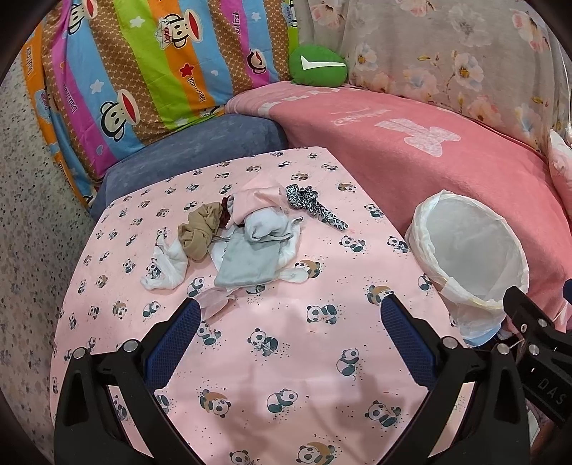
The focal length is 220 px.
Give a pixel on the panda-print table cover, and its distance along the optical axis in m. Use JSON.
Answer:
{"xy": [286, 358], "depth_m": 0.207}

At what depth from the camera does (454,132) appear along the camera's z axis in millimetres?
527

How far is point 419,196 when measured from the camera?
446mm

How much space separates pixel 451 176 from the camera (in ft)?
1.209

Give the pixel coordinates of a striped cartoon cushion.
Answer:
[143, 72]

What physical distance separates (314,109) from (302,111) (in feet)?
0.137

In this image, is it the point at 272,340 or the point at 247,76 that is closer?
the point at 272,340

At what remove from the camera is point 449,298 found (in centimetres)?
22.1

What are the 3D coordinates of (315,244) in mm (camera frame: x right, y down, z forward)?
(34, 15, 314)

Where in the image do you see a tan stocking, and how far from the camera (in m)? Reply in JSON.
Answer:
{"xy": [200, 233], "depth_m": 0.288}

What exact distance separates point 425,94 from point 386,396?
119.4 centimetres

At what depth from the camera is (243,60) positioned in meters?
0.837

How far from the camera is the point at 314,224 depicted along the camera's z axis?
0.344 metres

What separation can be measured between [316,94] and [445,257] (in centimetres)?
82.5

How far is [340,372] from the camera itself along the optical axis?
18.9cm

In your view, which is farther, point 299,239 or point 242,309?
point 299,239

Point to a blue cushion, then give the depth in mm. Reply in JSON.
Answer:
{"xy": [193, 154], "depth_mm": 655}

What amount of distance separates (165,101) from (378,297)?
105.6 centimetres

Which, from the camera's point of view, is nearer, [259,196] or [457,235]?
[259,196]

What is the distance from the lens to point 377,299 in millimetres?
244

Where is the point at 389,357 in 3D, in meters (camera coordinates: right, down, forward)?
(0.105, 0.132, 0.192)

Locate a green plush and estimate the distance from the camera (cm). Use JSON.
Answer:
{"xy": [318, 66], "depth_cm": 99.2}

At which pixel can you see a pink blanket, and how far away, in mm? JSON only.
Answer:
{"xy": [429, 150], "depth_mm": 424}
